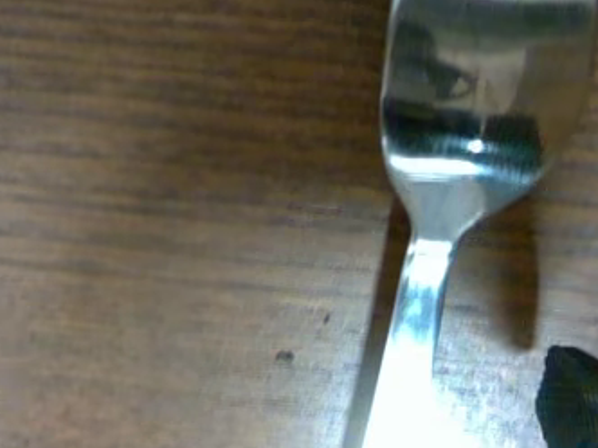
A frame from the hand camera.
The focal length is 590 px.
whats the distance gripper tips -> the fork
Report lengths in centimeters. Answer in JSON.
Answer:
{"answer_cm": 6.5}
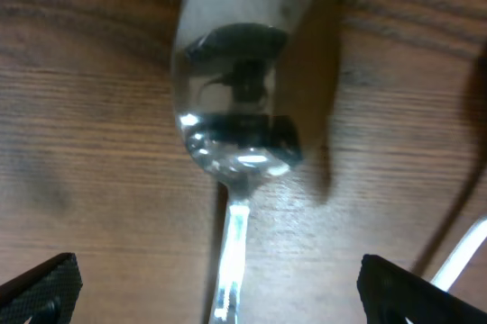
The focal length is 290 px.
whats the distance gripper tips -> the metal spoon near (x=482, y=229)
Report lengths in centimeters. Answer in JSON.
Answer:
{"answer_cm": 11.1}
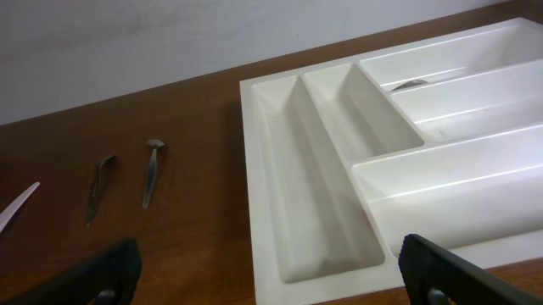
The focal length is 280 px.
whats the distance gripper tips -> the metal spoon near (x=155, y=143)
Report lengths in centimeters. Answer in JSON.
Answer:
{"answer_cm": 38.0}
